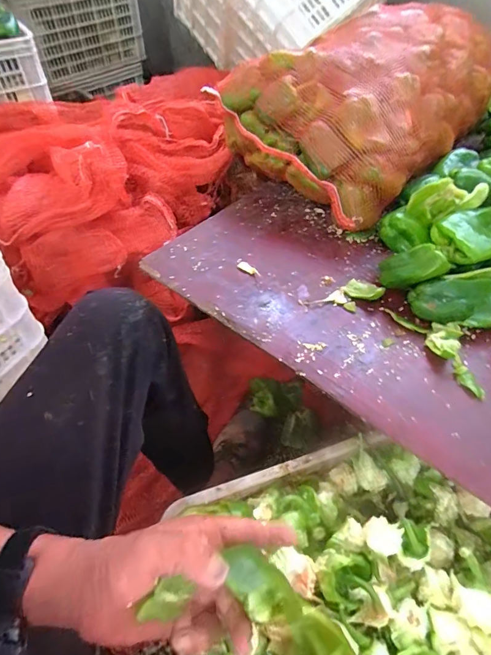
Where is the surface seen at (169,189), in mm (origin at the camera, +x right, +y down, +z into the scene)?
(-194, -353, 999)

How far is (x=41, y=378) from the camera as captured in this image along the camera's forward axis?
46.0 cm

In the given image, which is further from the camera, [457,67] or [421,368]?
[457,67]

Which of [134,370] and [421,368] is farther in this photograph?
[421,368]

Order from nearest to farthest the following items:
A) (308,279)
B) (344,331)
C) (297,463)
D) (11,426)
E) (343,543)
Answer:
(11,426), (343,543), (297,463), (344,331), (308,279)

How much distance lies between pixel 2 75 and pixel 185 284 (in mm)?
881

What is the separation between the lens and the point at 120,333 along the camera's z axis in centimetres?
47.7

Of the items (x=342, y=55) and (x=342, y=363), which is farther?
(x=342, y=55)

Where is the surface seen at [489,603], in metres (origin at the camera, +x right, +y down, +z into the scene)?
(0.271, 0.305, 0.446)

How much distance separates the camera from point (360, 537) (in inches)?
19.84

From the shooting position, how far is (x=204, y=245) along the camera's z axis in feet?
2.563

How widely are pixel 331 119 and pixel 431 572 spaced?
0.734m

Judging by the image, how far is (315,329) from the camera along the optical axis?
641 mm

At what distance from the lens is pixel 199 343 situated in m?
0.977

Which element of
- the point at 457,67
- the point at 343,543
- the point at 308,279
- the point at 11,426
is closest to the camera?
the point at 11,426

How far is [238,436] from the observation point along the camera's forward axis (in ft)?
2.795

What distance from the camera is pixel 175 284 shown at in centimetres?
71.3

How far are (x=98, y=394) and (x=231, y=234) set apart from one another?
1.563 ft

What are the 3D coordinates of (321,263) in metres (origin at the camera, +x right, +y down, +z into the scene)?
(0.146, -0.125, 0.762)

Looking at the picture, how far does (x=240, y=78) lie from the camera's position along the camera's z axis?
80.0 cm

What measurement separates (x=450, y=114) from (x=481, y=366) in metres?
0.572

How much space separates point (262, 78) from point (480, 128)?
664 millimetres

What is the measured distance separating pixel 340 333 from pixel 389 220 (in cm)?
22.8
